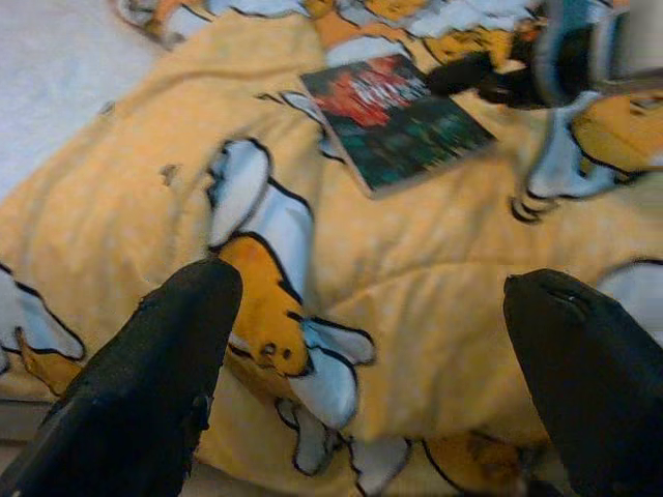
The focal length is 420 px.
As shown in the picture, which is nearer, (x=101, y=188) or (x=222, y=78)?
(x=101, y=188)

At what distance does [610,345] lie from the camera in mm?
69

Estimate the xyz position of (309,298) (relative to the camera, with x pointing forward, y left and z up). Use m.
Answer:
(0.390, 0.027, -0.043)

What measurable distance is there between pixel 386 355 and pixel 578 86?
270mm

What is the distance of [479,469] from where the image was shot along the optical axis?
0.601m

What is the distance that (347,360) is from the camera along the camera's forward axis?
0.416m

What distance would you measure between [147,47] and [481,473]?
0.829 meters

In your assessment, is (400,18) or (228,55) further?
(400,18)

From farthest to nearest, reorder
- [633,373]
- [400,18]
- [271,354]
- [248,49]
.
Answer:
[400,18] → [248,49] → [271,354] → [633,373]

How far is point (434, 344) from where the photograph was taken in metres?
0.396

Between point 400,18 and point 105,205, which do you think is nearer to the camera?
point 105,205

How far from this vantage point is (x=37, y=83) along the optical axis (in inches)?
25.27

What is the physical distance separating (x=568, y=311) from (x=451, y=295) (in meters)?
0.315

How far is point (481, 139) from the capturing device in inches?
17.39

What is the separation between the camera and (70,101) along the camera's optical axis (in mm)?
594

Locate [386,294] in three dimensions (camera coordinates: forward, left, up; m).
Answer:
(0.385, -0.044, -0.039)

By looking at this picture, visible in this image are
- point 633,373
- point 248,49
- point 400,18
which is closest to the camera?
point 633,373

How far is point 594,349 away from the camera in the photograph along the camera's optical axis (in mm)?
71

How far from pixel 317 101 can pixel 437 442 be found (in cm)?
48.1

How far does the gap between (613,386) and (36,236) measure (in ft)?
1.632

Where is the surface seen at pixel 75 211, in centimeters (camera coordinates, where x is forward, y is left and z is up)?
(41.9, 26.2, 4.0)

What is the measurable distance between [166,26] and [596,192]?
576 mm

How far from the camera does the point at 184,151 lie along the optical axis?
1.365 ft
